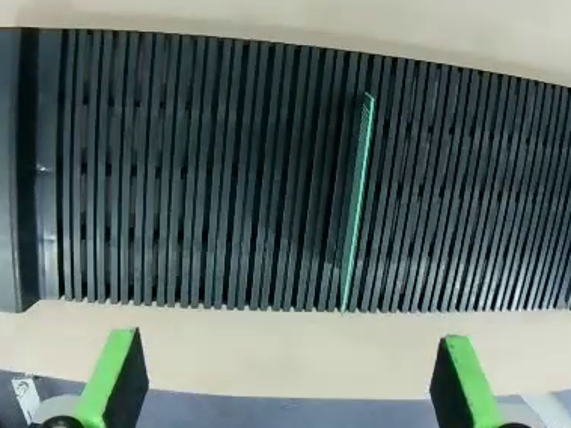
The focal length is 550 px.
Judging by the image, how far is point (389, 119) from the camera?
1.124ft

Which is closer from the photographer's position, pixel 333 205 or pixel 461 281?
pixel 333 205

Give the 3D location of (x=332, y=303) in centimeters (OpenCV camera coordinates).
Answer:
(3.3, 6.3, 37.3)

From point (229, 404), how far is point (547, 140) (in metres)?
1.307

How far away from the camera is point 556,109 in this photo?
35.8cm

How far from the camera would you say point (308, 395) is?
417 mm

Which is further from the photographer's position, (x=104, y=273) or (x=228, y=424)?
(x=228, y=424)

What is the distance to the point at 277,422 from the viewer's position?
4.956 ft

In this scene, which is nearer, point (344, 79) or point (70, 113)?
point (70, 113)

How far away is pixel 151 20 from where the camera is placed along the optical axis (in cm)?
32.2

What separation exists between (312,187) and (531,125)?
0.167 metres

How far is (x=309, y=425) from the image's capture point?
1531 mm

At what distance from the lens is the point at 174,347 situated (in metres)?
0.388

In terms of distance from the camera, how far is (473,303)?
0.396m

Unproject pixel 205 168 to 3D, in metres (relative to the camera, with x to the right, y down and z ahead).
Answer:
(-0.050, -0.028, 0.332)

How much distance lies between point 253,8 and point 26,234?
0.205 metres

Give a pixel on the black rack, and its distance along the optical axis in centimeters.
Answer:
[161, 172], 32.8 centimeters

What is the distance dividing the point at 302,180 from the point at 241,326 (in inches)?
4.82
